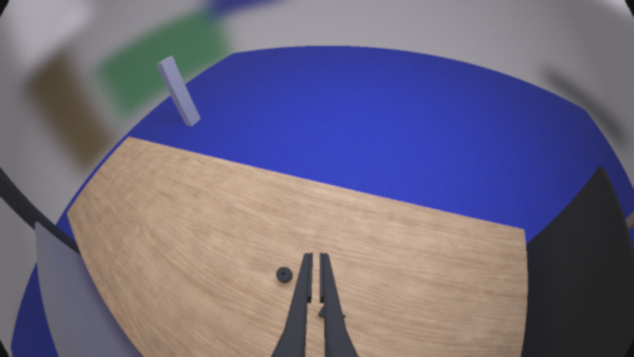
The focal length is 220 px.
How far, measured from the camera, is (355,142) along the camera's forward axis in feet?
6.301

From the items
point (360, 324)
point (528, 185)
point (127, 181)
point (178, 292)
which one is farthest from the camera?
point (528, 185)

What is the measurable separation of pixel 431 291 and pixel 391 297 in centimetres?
8.4

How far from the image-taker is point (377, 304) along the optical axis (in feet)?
1.189

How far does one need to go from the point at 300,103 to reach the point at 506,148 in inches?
92.54

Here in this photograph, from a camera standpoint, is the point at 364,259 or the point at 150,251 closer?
the point at 364,259

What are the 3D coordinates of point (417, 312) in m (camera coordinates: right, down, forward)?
(0.191, 0.255, 0.336)

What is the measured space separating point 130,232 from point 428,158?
77.58 inches

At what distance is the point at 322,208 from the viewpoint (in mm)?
526

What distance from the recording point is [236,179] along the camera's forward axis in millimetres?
628

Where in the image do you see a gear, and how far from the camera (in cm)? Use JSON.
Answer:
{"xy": [284, 275], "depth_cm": 41.1}

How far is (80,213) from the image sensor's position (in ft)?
2.088

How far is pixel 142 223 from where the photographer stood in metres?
0.559

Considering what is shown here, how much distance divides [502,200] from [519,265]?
137.9 centimetres

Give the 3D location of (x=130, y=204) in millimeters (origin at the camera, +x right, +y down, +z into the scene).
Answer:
(-707, 99, 624)

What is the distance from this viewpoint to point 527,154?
61.02 inches

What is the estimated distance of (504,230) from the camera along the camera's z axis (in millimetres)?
400

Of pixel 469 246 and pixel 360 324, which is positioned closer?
pixel 360 324
